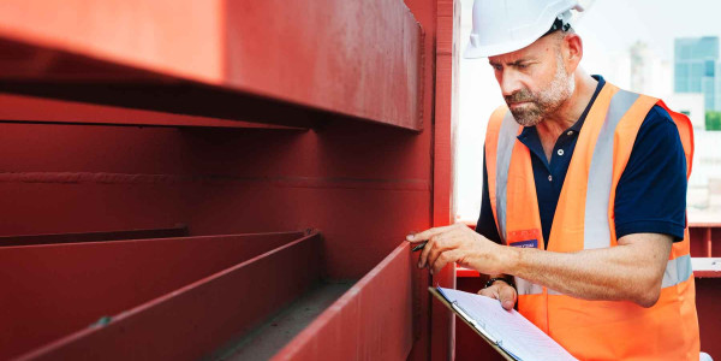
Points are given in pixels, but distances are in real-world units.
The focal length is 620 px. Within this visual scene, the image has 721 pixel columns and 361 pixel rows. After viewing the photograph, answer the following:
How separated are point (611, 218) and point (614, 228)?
0.04 meters

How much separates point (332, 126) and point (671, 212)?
1.55 meters

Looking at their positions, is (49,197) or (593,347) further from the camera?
(49,197)

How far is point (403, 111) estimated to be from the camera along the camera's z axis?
2.50 m

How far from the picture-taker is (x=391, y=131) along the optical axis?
9.82 ft

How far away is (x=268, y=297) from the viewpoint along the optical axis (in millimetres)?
2354

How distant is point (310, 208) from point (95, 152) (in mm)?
1160

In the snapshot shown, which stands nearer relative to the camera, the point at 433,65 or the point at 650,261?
the point at 650,261

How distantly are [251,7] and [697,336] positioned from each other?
215 centimetres

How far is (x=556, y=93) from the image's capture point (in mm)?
2502

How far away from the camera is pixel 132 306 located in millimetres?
2607

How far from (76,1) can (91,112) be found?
1854 mm

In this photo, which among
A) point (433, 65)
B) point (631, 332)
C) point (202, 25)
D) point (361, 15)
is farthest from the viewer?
point (433, 65)

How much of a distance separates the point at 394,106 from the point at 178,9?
1452mm

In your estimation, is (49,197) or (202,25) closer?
(202,25)

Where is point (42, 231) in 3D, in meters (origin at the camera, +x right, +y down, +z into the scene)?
(-1.64, 0.26, 3.22)

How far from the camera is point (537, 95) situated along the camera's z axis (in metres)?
2.50

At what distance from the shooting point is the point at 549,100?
8.20ft

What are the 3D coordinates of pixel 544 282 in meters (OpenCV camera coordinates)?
(0.65, 0.36, 2.21)

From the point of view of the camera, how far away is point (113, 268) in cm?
257

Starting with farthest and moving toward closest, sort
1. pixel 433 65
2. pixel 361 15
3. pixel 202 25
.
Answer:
pixel 433 65
pixel 361 15
pixel 202 25

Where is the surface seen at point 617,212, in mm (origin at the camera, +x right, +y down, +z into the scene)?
(930, 115, 2258)

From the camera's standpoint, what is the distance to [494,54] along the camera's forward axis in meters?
2.49
